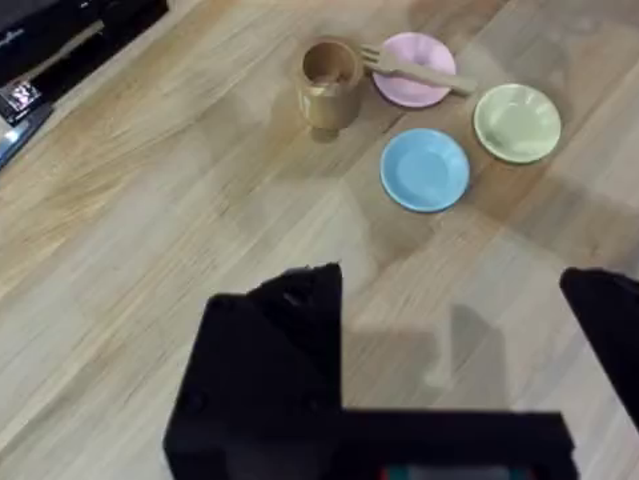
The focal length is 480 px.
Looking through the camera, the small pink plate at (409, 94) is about 17.6 in away.
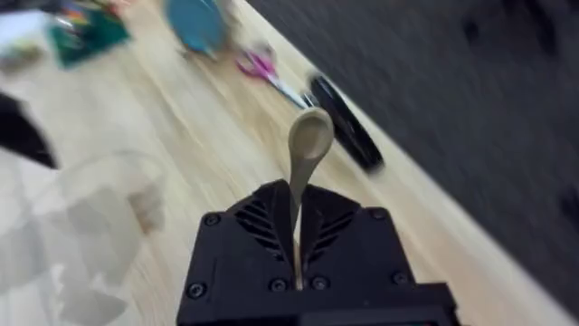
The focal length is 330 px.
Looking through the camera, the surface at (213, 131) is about 22.9 in away.
